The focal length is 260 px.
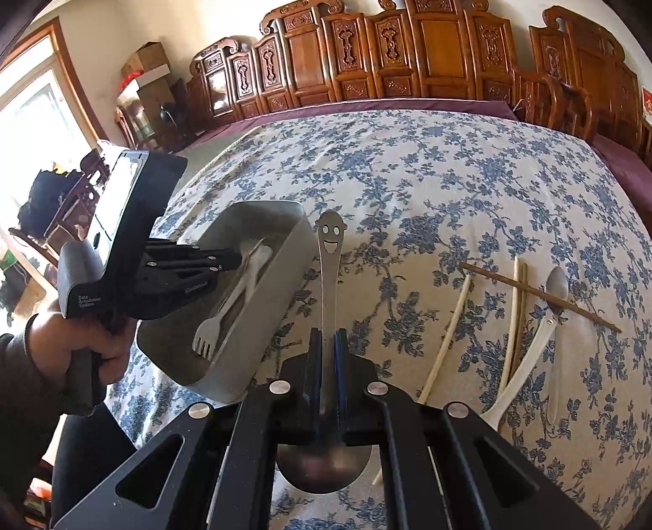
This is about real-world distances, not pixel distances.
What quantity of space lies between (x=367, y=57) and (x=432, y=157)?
3.400ft

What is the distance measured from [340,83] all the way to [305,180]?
107.8 centimetres

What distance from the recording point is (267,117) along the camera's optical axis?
51.22 inches

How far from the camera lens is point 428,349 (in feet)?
0.62

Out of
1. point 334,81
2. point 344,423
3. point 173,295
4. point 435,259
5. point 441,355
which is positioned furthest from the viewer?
point 334,81

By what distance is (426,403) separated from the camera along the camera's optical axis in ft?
0.53

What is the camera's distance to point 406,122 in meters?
0.49

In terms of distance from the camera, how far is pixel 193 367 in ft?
0.75

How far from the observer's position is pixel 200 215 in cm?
43.6

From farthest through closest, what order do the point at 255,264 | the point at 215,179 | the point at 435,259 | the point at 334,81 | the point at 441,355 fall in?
the point at 334,81
the point at 215,179
the point at 255,264
the point at 435,259
the point at 441,355

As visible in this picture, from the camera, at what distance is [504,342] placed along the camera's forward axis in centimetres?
17.0

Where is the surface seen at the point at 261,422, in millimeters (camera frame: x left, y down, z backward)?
(19, 45, -62)

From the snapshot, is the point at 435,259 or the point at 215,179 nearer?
the point at 435,259

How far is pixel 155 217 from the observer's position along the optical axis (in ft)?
0.44

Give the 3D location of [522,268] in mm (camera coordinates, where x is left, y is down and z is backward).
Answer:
(-197, 2, -206)

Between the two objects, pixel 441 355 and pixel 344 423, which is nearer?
pixel 344 423

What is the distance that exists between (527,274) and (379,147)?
0.34m

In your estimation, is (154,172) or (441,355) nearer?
(154,172)

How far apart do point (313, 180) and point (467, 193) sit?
235 millimetres

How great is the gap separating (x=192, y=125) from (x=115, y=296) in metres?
2.06

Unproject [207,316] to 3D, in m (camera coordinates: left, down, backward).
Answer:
(0.136, 0.058, -0.271)

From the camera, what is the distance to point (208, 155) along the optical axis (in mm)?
708

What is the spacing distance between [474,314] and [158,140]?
2.05 meters
